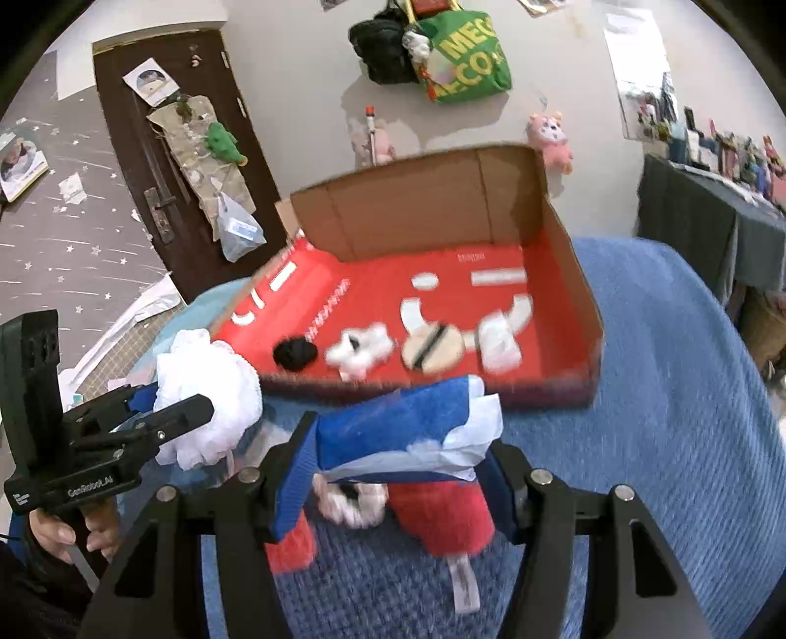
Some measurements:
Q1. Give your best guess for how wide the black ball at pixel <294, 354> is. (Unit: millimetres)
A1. about 38 millimetres

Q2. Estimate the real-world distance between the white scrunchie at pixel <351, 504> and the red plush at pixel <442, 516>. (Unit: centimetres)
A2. about 5.3 centimetres

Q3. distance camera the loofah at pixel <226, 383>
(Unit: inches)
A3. about 6.7 inches

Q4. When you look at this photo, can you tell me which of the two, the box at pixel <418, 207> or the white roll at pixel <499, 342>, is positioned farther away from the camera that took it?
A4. the box

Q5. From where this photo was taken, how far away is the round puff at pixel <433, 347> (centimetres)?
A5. about 24.5 centimetres

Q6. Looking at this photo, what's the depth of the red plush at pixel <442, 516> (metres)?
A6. about 0.133 metres

